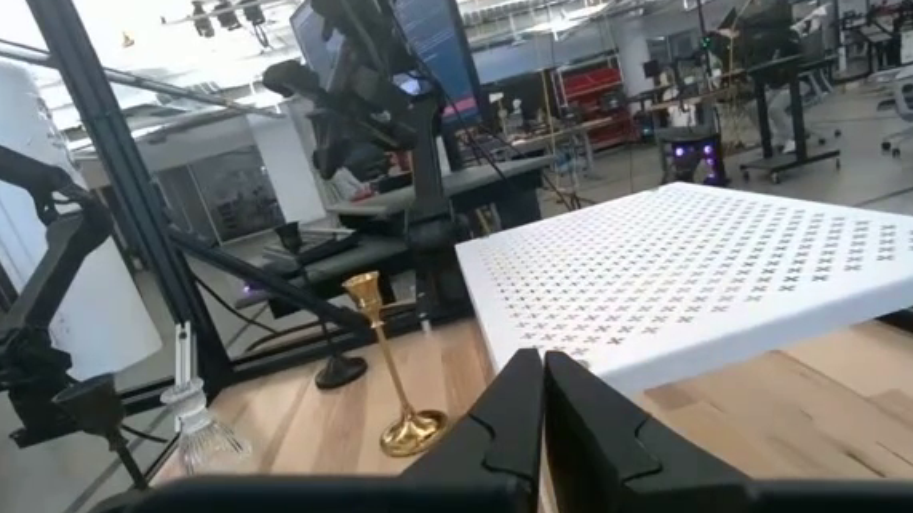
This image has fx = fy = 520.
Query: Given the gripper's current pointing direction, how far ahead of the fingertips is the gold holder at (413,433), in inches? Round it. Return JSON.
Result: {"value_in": 12}
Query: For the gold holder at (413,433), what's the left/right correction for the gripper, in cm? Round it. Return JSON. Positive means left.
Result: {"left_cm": 8}
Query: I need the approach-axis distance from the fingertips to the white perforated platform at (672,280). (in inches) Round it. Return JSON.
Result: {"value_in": 6}
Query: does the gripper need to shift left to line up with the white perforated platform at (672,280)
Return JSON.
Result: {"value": false}
